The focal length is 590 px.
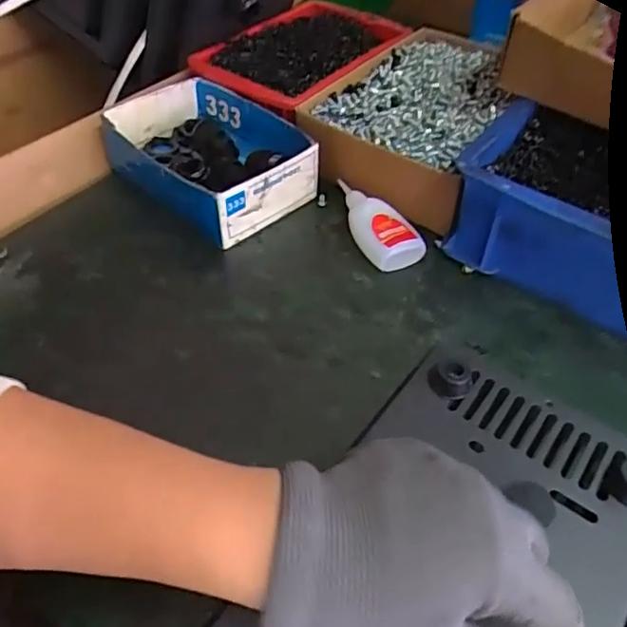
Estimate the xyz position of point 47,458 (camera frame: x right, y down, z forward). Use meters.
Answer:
(-0.105, 0.058, 0.234)

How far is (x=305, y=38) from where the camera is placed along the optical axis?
0.578m

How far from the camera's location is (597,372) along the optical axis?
0.379 meters

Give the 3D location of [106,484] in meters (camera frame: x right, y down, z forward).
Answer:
(-0.081, 0.067, 0.232)

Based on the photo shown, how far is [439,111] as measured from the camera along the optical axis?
1.665 feet

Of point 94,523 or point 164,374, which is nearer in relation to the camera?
point 94,523

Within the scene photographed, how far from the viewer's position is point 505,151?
443 millimetres

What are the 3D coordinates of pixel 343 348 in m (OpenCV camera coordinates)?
(0.020, 0.023, 0.398)

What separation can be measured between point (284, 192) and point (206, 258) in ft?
0.274

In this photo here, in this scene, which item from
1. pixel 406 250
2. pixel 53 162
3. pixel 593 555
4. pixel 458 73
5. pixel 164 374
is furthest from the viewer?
pixel 458 73

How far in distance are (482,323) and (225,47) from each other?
1.190 feet

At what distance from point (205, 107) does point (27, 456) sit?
15.91 inches

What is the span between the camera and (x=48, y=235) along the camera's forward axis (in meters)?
0.474

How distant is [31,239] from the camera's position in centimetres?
46.8

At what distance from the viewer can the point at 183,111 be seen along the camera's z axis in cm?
54.5

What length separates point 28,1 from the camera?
61.2 centimetres

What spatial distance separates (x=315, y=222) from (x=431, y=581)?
13.00 inches

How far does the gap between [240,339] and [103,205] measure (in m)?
0.198

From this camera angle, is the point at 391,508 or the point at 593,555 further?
the point at 593,555

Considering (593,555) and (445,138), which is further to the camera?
(445,138)

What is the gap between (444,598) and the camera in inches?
8.16

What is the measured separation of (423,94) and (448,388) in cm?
30.4

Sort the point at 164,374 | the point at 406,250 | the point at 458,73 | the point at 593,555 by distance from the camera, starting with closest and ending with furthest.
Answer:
the point at 593,555, the point at 164,374, the point at 406,250, the point at 458,73
